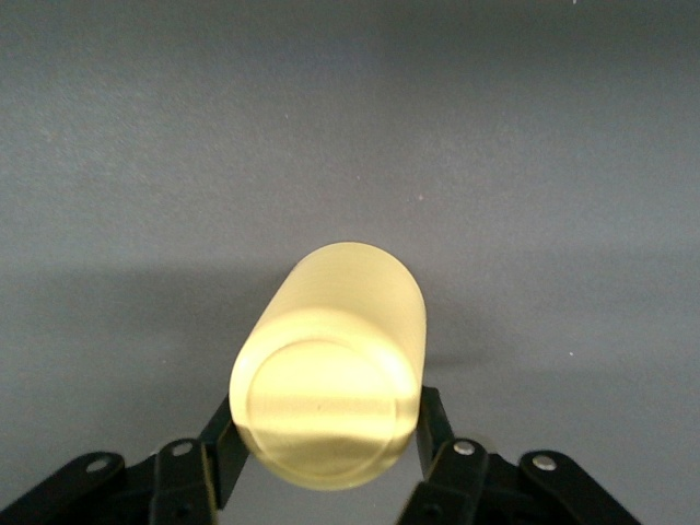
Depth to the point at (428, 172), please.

It's roughly 19.6 centimetres from the lens.

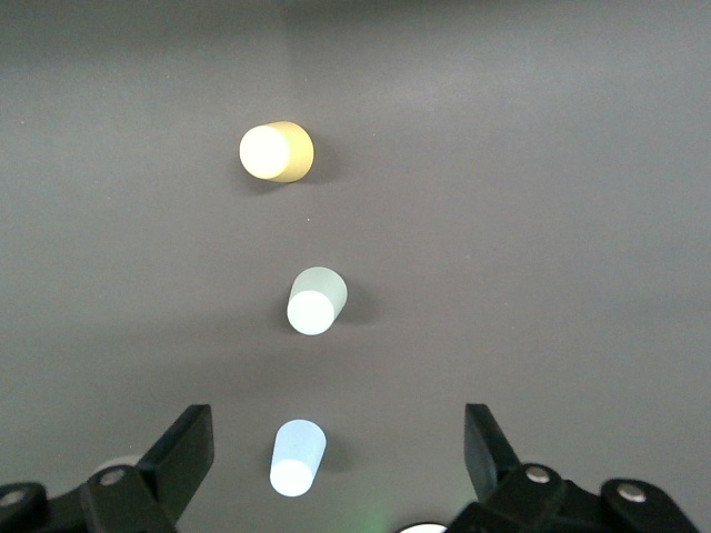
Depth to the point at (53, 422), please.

It's roughly 65.2 centimetres from the lens.

